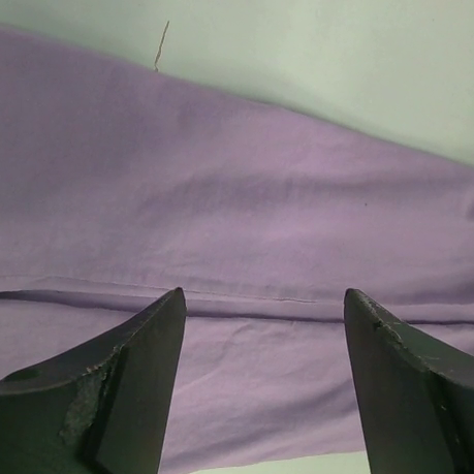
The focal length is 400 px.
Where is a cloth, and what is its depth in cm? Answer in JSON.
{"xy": [102, 183], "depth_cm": 19.6}
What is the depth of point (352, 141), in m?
0.24
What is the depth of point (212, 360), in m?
0.24
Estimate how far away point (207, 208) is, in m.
0.22
